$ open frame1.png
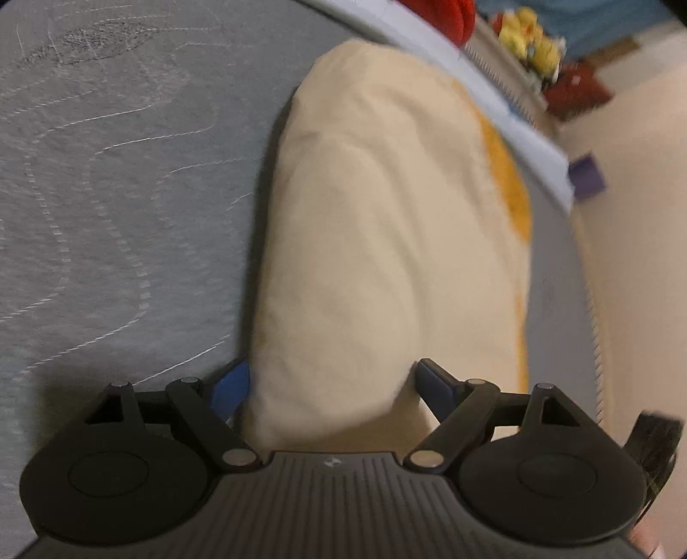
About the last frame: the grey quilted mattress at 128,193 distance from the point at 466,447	0.199 metres.
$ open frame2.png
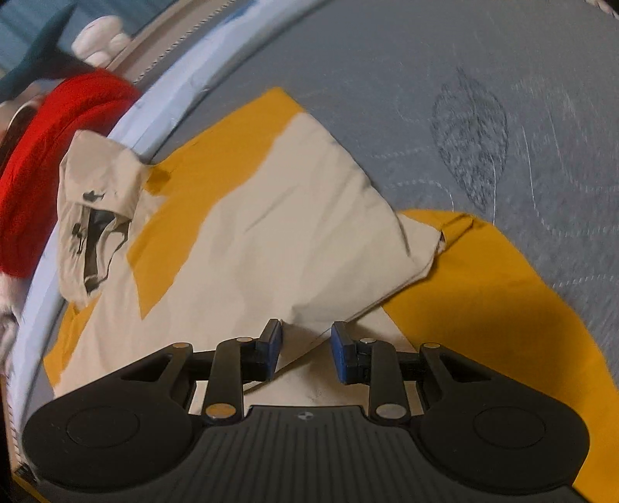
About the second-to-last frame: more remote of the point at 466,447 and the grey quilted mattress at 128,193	The grey quilted mattress at 128,193.
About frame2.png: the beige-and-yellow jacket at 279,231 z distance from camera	0.205 metres.
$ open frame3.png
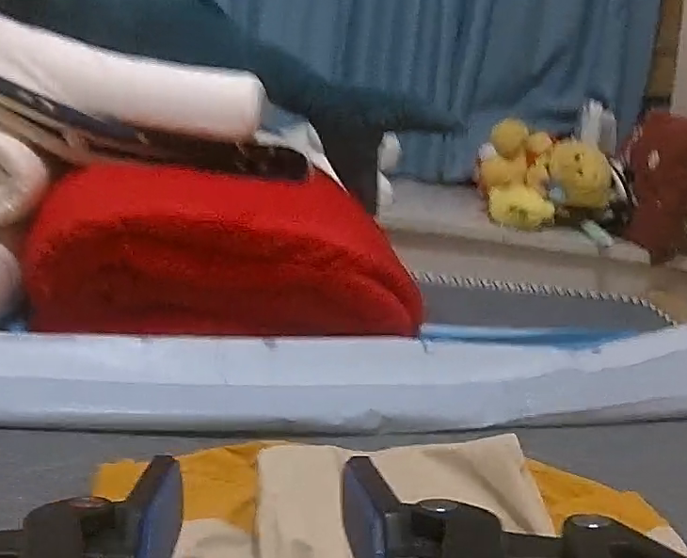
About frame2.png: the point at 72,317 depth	0.373 metres.
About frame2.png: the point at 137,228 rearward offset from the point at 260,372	0.213 metres.
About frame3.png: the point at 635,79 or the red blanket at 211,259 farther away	The point at 635,79.
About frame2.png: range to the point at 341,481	0.038 metres.
